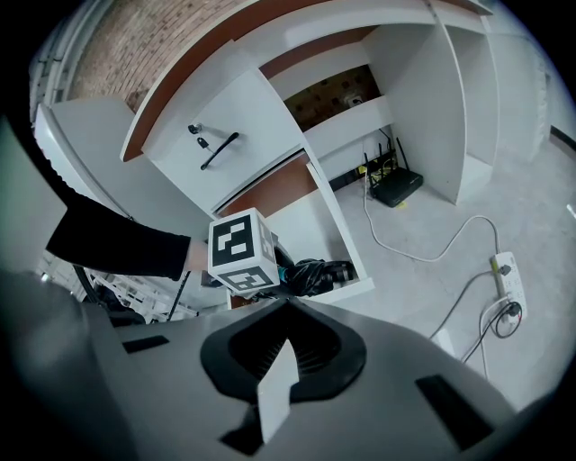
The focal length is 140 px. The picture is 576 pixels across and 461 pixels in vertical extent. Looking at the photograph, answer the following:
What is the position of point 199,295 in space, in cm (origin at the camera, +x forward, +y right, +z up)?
(66.6, -52.4, -37.3)

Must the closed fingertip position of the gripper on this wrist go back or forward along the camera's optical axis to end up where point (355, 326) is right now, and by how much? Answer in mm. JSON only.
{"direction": "back", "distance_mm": 46}

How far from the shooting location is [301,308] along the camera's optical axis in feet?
0.283

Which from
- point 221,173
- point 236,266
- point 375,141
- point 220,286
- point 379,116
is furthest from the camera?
point 375,141

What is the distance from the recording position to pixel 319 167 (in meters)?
0.285

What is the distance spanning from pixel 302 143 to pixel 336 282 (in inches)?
11.15

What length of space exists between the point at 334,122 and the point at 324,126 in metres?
0.051

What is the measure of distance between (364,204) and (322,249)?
1.615 feet

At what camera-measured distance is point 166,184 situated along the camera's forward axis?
1.796 ft

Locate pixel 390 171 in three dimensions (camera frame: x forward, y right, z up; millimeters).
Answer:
(660, 589, 352)

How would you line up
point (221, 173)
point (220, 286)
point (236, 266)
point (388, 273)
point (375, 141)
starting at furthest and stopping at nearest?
point (375, 141), point (388, 273), point (221, 173), point (220, 286), point (236, 266)

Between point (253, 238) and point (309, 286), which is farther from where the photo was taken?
point (309, 286)

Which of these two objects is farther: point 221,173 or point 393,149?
point 393,149

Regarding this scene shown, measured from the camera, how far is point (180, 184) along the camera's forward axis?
0.285m

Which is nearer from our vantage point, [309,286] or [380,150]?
[309,286]

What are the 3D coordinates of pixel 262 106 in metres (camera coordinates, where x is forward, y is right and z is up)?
(0.196, -0.050, 0.228)

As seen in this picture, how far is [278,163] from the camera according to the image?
11.26 inches

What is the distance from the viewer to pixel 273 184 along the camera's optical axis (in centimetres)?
33.2

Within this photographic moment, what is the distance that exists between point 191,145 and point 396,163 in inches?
38.80

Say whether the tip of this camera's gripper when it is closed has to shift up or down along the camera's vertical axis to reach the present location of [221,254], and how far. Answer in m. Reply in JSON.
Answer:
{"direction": "up", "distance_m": 0.029}

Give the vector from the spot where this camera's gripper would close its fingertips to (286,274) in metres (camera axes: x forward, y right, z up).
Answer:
(0.167, 0.001, -0.035)

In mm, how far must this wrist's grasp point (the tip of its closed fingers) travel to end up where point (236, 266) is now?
54

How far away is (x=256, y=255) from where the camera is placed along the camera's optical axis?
5.05 inches

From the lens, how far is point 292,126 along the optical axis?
0.735 feet

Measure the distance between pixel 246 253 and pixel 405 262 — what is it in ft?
1.738

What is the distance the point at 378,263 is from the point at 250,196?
1.623 feet

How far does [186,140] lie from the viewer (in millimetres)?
220
